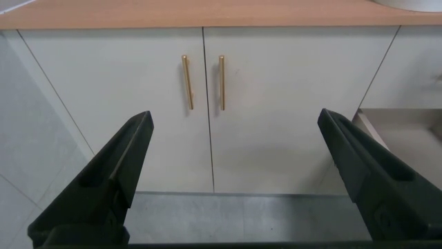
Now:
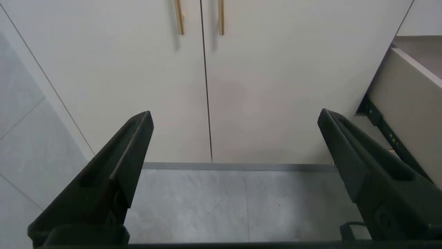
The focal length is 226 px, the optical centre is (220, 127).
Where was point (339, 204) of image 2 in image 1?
[323, 228]
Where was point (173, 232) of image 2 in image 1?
out of view
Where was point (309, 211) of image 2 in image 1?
[297, 235]
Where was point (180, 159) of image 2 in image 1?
[187, 190]
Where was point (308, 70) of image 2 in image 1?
[292, 129]
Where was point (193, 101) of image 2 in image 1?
[199, 149]
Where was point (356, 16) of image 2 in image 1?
[327, 95]
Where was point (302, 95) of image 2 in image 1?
[288, 146]
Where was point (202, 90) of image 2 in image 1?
[206, 141]
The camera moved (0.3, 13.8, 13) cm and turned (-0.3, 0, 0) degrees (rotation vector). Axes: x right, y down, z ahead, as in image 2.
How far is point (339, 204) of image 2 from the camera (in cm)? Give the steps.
In image 1: (323, 228)
Lens distortion: small
With the camera's turn undone = (323, 228) rotated by (0.3, 0, 0) degrees = (323, 227)
Parallax in y = 227 − 204 = 23 px
Pixels from centre = 227 − 127 = 100 px
Depth = (focal length × move down − pixels from centre × move ahead) ÷ parallax = (226 × 13.8 − 100 × 13) ÷ 23 = (3118.8 − 1300) ÷ 23 = 1818.8 ÷ 23 = 79.1 cm
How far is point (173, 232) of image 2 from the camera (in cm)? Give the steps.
In image 1: out of view, so can't triangulate
Estimated depth ≈ 72.6 cm
